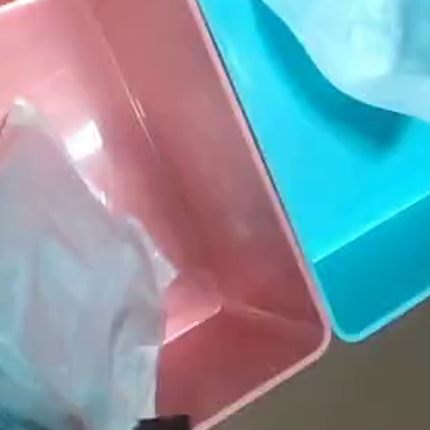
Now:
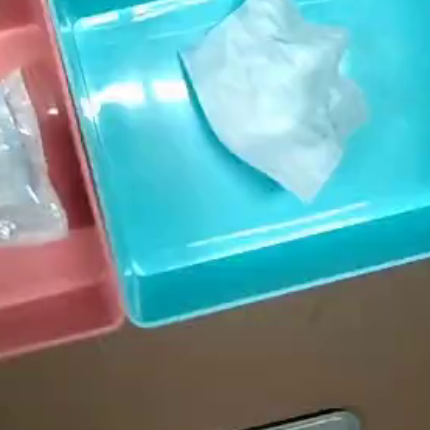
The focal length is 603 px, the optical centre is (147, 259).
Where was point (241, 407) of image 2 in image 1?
[406, 425]
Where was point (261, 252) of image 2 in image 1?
[393, 223]
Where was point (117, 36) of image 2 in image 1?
out of view
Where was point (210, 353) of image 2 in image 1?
[360, 368]
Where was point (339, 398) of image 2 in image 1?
out of view
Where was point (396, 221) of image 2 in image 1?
out of view
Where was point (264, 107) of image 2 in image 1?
[362, 45]
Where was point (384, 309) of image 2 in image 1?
out of view
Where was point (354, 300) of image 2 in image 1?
out of view
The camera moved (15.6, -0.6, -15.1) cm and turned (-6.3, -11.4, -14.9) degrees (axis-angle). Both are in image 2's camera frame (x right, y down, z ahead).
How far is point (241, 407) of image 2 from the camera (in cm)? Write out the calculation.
Same point in image 1: (406, 425)
Lens distortion: small
Corrected for the turn = (406, 425) rotated by (6.3, 11.4, 14.9) degrees = (501, 450)
Disparity in x = 501 − 241 = 260 px
Pixels from centre = 501 − 147 = 354 px
Depth = (focal length × move right − pixels from centre × move ahead) ÷ disparity = (603 × 15.6 − 354 × (-15.1)) ÷ 260 = (9406.8 − (-5345.4)) ÷ 260 = 14752.2 ÷ 260 = 56.7 cm
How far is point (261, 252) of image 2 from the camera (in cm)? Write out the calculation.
Same point in image 1: (393, 223)
Lens distortion: small
Corrected for the turn = (393, 223) rotated by (6.3, 11.4, 14.9) degrees = (559, 238)
Disparity in x = 559 − 261 = 298 px
Pixels from centre = 559 − 147 = 412 px
Depth = (focal length × move right − pixels from centre × move ahead) ÷ disparity = (603 × 15.6 − 412 × (-15.1)) ÷ 298 = (9406.8 − (-6221.2)) ÷ 298 = 15628 ÷ 298 = 52.4 cm
